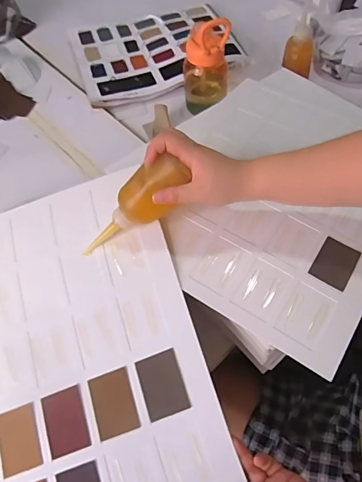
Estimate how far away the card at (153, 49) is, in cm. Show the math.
Endpoints: (72, 46), (217, 16)
Actual size ≈ 35.0 cm
Apparent size = √((217 − 72)² + (46 − 16)²) = 148 px
Focal length ≈ 380 px
Distance from the camera = focal length × actual size ÷ apparent size = 380 × 35.0 ÷ 148 = 89.9 cm
